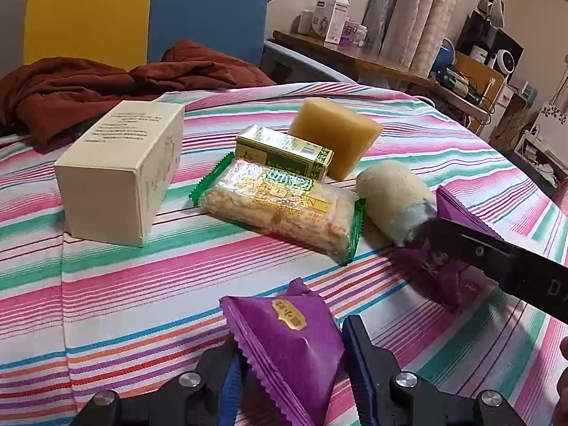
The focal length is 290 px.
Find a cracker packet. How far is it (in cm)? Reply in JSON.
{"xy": [288, 205], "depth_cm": 17.7}
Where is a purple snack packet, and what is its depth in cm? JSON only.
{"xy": [288, 338], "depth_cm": 9.2}
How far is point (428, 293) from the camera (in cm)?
17.6
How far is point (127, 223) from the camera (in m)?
0.136
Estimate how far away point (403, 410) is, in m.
0.068
